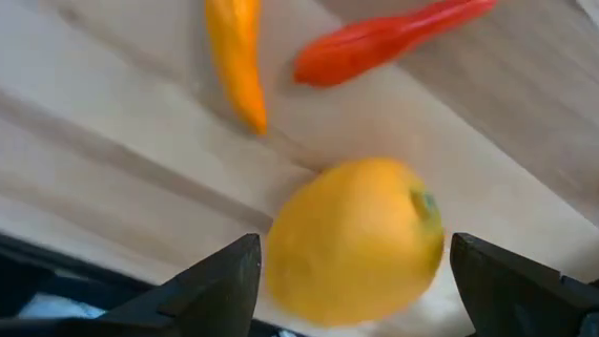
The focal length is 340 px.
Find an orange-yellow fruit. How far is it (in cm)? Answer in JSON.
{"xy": [355, 236], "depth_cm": 11.1}
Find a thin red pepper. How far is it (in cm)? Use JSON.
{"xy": [369, 42], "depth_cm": 9.4}
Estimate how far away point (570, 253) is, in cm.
16.8
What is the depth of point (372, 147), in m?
0.128
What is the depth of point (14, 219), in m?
0.162
